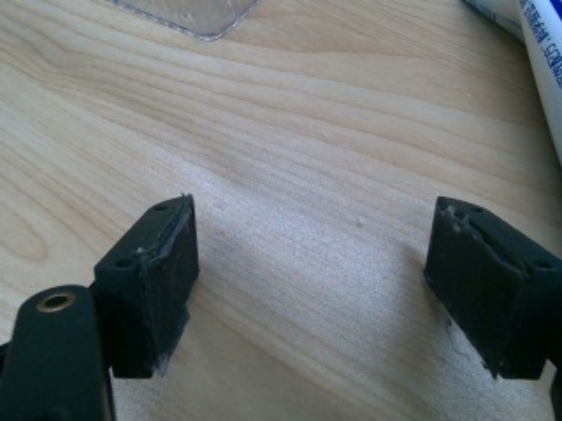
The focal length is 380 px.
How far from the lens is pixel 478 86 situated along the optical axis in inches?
5.54

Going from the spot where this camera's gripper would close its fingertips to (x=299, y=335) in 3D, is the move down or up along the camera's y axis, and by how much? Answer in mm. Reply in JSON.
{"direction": "down", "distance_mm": 26}

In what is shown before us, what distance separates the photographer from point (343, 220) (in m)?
0.11

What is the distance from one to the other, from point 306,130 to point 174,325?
0.262ft

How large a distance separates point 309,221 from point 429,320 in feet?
0.14

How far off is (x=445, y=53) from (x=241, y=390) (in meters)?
0.14

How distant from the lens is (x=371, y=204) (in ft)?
0.38

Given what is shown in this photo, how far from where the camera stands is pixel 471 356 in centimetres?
9.5

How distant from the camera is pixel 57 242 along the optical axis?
0.364 ft

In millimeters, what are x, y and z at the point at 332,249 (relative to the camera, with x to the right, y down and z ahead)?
(15, 11, 110)

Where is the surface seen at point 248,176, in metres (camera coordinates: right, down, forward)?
(-0.010, -0.011, 0.122)

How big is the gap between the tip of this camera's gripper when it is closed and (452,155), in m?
0.06

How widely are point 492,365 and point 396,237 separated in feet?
0.15

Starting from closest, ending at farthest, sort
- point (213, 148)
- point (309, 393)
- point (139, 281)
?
point (139, 281)
point (309, 393)
point (213, 148)

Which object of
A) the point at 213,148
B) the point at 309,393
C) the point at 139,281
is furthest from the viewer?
the point at 213,148

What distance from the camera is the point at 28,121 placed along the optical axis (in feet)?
0.44

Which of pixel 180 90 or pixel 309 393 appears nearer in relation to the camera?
pixel 309 393

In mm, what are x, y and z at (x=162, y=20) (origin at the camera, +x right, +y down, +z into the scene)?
(-49, -79, 157)

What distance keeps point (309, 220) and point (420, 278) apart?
0.04 metres

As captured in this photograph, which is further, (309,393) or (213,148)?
(213,148)

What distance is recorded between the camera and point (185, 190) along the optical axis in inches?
4.69

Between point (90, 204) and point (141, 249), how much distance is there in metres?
0.06

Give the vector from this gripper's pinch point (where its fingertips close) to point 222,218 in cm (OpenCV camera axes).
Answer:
(-2.7, -0.4, 0.2)

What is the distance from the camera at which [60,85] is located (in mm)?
141

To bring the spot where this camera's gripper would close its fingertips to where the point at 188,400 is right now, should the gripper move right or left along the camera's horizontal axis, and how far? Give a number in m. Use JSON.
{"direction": "left", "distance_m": 0.031}

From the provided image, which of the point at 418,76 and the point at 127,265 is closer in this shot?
the point at 127,265

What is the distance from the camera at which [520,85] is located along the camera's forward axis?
0.14m
